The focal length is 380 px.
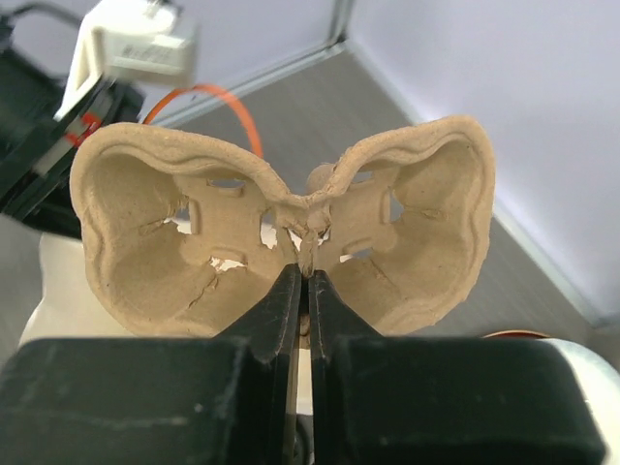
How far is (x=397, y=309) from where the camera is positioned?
167 mm

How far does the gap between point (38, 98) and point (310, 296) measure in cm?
18.6

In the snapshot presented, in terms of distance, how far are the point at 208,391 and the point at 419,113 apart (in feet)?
2.357

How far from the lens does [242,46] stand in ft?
2.130

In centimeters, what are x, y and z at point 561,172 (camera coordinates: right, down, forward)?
(35.1, -8.3, 52.8)

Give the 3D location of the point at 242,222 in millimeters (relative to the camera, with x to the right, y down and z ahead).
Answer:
(-33, -5, 181)

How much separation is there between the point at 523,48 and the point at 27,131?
0.546 m

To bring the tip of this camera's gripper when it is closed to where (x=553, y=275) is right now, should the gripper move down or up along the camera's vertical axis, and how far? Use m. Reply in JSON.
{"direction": "down", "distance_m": 0.051}

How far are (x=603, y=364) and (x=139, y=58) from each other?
62.6cm

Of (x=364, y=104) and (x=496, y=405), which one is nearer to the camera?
(x=496, y=405)

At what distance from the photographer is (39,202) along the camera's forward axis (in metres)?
0.218

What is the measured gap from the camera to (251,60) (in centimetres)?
68.8

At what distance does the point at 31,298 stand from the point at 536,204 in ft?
2.403

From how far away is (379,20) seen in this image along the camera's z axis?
66.5 cm

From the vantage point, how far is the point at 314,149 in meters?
0.623

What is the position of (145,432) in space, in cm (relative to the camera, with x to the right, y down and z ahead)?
(-1.3, 1.6, 2.9)

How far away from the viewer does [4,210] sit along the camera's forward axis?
21.7cm

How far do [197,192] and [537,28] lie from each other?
49.2 centimetres

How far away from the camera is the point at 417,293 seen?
17.1 centimetres

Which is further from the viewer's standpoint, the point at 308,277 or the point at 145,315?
the point at 145,315

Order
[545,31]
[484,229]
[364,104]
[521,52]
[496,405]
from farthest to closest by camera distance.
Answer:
[364,104] → [521,52] → [545,31] → [484,229] → [496,405]

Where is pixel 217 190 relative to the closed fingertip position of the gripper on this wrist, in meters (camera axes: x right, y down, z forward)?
(-0.040, -0.037, 0.024)

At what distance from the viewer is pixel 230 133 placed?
2.018 feet

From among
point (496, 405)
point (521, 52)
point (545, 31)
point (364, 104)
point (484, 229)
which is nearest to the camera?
point (496, 405)

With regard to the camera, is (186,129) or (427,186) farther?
(186,129)

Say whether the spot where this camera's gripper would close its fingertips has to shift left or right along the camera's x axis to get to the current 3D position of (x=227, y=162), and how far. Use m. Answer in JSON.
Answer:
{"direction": "left", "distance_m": 0.027}

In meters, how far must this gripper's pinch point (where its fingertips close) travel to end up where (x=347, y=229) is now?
0.033
